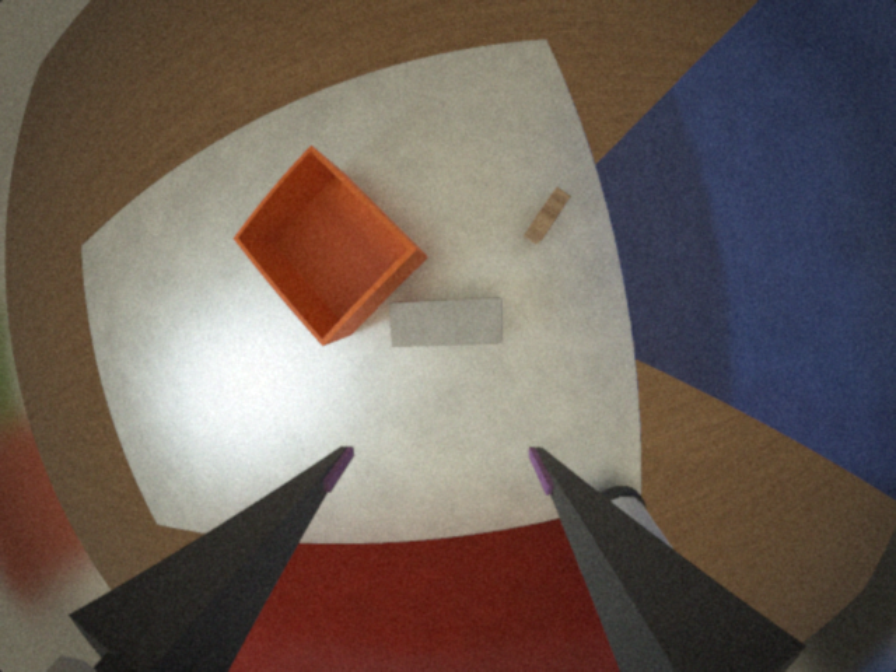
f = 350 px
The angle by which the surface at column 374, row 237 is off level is 0 deg.
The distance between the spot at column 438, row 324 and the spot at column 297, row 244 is 0.202 meters.
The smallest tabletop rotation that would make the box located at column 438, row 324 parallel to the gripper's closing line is 2 deg.
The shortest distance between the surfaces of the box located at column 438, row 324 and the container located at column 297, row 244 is 0.011 meters.
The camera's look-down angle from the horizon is 81 deg.
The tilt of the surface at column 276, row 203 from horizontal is 90 deg.
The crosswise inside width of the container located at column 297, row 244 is 0.117 meters.
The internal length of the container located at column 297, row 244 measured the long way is 0.147 meters.
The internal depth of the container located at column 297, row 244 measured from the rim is 0.075 meters.
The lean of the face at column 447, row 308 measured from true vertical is 89 deg.
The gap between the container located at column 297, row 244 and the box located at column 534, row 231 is 0.106 meters.
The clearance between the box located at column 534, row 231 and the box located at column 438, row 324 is 0.071 meters.
